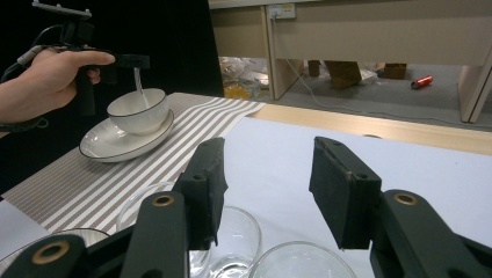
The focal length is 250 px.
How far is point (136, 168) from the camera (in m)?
0.435
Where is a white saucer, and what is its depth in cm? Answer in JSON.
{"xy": [109, 145], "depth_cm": 50.3}
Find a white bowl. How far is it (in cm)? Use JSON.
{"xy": [132, 118], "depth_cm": 45.2}
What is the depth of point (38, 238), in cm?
34.4
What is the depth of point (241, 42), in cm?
187.7
